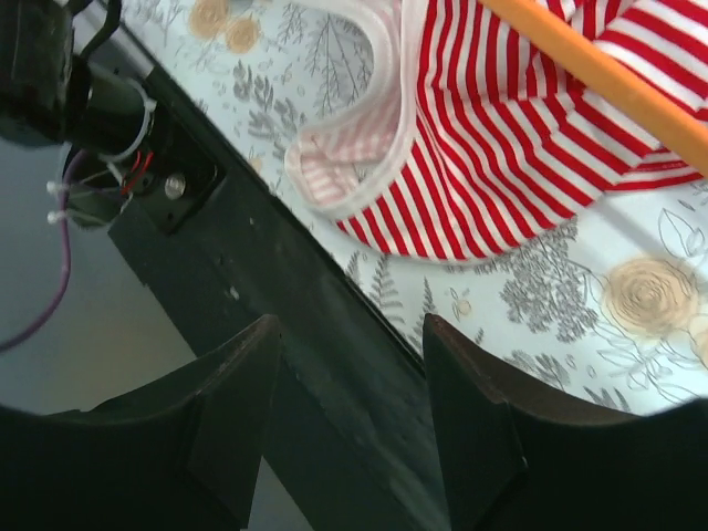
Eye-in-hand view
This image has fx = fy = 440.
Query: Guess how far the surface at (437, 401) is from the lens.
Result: ~12.8 cm
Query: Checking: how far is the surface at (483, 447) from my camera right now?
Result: ~8.3 cm
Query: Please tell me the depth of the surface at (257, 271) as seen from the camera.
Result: ~30.2 cm
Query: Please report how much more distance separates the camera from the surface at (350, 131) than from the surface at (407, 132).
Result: ~4.6 cm
